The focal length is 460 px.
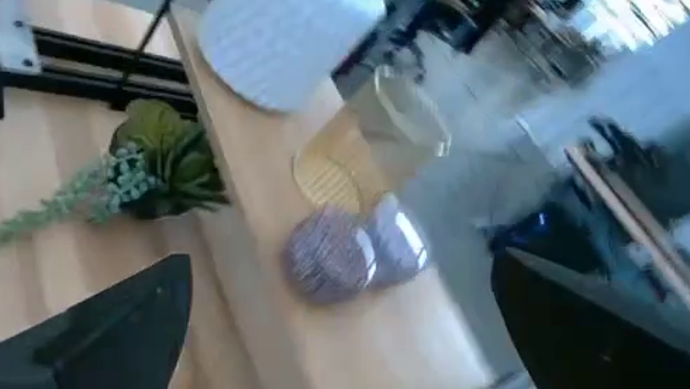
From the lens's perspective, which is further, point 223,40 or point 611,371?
point 223,40

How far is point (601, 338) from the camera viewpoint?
0.075m

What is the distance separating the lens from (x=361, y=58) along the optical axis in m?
3.023

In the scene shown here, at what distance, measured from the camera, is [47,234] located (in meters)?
0.351

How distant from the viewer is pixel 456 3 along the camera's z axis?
335.8 cm

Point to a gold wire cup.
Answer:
(394,117)

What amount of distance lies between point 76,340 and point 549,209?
3168 millimetres

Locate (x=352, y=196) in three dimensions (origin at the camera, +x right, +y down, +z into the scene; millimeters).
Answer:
(5, 2, 393)

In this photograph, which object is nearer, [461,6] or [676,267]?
[676,267]

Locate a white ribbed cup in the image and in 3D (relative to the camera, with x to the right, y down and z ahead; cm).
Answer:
(282, 19), at (-4.9, -13.5, 34.9)

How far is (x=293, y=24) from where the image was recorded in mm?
351

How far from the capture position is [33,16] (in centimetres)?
46.7

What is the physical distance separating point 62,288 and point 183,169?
0.131 meters

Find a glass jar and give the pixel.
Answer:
(345, 252)

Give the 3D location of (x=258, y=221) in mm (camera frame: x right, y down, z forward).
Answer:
(-61, 19, 313)

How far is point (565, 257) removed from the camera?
2818 millimetres

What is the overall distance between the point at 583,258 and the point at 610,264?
5.39 inches

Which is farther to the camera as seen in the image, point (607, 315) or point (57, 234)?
point (57, 234)

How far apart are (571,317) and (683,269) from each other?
3165 millimetres

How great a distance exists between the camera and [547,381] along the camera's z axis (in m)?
0.088
